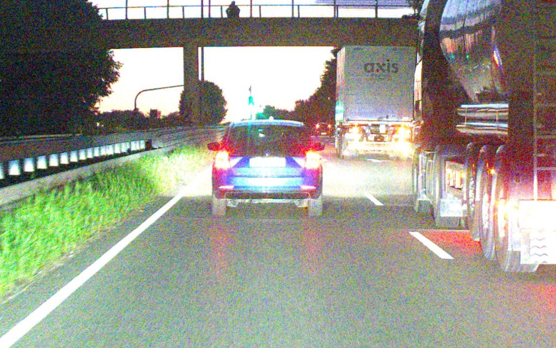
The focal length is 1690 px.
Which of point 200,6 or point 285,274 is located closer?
point 285,274

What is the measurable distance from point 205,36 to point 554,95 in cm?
5838

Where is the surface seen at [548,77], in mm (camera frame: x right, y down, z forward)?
(2649, -936, 16519)

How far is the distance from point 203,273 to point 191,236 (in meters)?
4.40

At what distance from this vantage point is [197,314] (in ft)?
41.5

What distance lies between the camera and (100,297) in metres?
13.8

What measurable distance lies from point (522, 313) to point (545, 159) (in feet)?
9.45

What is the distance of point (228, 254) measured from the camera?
18004 mm

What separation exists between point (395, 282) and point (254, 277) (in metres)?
1.32

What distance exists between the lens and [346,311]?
12811 millimetres

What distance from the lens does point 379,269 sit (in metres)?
16.4

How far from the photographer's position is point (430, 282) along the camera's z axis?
49.7 ft

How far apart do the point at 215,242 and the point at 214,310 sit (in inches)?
258

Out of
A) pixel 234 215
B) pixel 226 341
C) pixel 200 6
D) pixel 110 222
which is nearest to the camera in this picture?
pixel 226 341

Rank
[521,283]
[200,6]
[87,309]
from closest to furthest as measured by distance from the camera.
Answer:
[87,309] < [521,283] < [200,6]

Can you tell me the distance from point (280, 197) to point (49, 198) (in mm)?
6218

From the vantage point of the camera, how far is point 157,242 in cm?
1941

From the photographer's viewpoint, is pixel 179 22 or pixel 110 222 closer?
pixel 110 222

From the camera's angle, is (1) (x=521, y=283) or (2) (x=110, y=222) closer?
(1) (x=521, y=283)

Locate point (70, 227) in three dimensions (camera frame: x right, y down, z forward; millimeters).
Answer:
(-2175, 554, 17812)

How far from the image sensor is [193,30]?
74.4 m

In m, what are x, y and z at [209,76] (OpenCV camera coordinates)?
(-3.02, -4.29, 75.02)

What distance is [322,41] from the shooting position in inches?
3073
